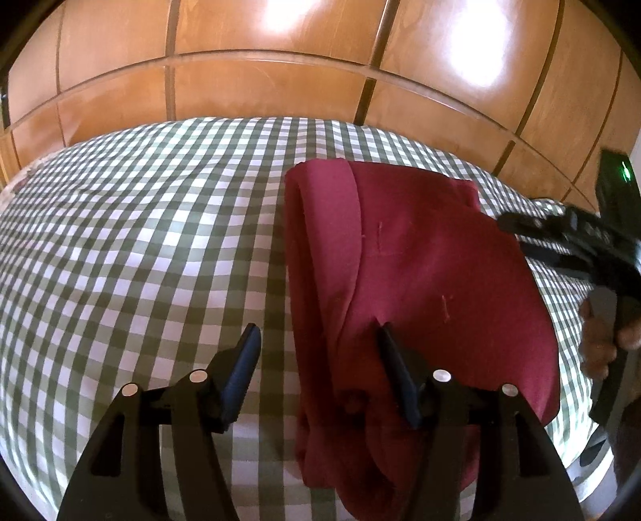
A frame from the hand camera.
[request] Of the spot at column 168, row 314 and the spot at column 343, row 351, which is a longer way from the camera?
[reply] the spot at column 168, row 314
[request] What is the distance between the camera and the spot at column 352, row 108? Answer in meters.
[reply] approx. 0.393 m
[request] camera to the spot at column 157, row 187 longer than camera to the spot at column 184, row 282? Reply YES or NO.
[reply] YES
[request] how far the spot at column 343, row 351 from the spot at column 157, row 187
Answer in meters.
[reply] approx. 0.308 m
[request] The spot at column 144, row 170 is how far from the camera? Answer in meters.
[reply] approx. 0.280 m
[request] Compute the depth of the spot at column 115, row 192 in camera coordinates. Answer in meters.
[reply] approx. 0.246 m
